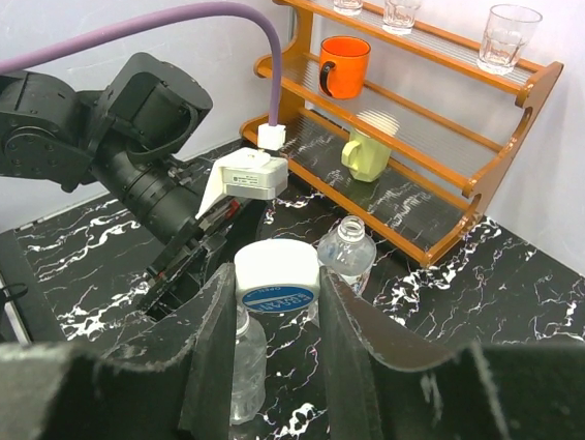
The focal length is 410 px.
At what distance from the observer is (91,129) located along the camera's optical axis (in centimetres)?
31.5

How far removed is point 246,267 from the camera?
0.130 meters

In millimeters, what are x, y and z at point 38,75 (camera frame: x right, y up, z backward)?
(-204, 116, -318)

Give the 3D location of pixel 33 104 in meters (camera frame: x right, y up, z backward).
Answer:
(-0.192, 0.086, -0.293)

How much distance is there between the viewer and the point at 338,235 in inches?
18.76

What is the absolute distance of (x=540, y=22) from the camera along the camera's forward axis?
56.2 cm

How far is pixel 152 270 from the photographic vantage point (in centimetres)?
33.2

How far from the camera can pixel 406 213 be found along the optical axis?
767 mm

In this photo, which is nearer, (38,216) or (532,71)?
(532,71)

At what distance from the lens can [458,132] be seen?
70.3 cm

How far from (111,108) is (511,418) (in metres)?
0.332

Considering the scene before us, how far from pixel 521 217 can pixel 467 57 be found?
1.008ft

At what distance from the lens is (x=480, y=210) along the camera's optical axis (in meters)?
0.706

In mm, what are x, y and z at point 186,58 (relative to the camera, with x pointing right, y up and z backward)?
(-207, 314, -781)

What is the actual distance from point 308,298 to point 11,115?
0.866 ft

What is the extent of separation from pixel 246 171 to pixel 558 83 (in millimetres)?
529

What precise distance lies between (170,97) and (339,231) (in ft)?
0.804

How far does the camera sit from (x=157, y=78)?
0.307 metres

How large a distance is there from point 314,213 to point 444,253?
0.778ft

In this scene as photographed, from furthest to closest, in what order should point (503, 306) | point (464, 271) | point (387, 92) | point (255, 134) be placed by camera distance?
point (255, 134) > point (387, 92) > point (464, 271) > point (503, 306)

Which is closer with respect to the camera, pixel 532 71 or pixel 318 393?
pixel 318 393

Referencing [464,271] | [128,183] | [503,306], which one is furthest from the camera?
[464,271]

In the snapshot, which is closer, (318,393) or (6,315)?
(318,393)
